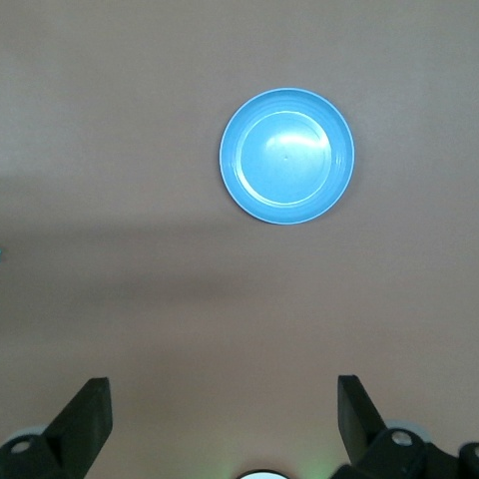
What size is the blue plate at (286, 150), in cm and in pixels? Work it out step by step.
True size ≈ 19.6 cm
Edge pixels: (227, 186), (347, 126)
Apparent size = √((347 - 227)² + (186 - 126)²) = 134 px
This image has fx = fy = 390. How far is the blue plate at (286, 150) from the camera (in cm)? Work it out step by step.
Depth = focal length · true size / apparent size = 390 · 19.6 / 134 = 57.0 cm
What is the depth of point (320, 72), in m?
0.564
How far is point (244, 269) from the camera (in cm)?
62.6
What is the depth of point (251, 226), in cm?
61.2
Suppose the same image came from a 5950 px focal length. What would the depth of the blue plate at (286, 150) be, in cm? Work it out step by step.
Depth = focal length · true size / apparent size = 5950 · 19.6 / 134 = 870.3 cm
